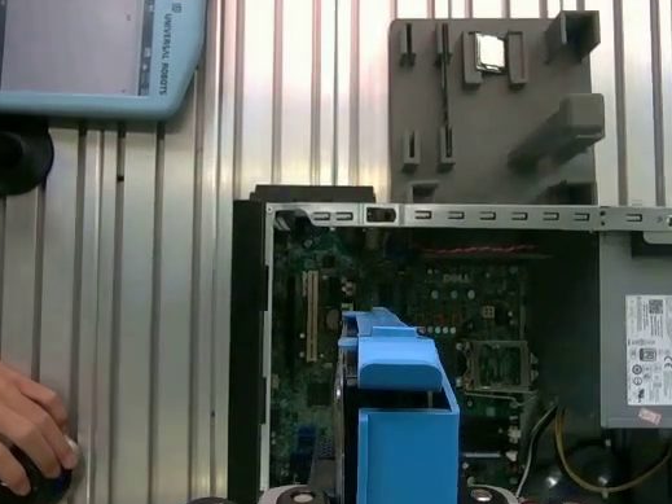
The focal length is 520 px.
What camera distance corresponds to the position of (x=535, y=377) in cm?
46.5

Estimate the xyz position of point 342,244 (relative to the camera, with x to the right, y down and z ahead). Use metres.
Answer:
(0.007, -0.007, 0.504)

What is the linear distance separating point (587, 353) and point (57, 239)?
50.3 cm

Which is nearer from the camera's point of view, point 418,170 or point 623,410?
point 623,410

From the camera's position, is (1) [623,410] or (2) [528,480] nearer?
(1) [623,410]

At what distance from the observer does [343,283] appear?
0.494 meters

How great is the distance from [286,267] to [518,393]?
255 millimetres

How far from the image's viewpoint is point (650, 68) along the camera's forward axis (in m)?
0.535

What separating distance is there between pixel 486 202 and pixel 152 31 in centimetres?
37.0

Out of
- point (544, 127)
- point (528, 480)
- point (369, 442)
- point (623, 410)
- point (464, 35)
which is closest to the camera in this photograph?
point (369, 442)

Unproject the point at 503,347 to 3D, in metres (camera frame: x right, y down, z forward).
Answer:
(0.162, 0.093, 0.492)

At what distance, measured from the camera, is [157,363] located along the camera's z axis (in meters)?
0.517

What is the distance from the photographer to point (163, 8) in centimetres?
50.5

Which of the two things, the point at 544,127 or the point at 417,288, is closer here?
the point at 544,127

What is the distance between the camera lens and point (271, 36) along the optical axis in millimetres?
543

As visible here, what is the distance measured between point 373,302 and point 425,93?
0.219 metres

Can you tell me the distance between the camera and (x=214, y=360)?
51.7 centimetres

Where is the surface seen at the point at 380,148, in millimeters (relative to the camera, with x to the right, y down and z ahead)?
(46, -106, 532)

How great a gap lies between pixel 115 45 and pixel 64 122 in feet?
0.321

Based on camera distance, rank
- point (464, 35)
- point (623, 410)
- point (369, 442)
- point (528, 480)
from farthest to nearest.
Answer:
point (464, 35), point (528, 480), point (623, 410), point (369, 442)

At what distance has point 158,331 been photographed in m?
0.519

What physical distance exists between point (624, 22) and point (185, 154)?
1.586 ft

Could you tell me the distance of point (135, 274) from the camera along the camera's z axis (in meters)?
0.524
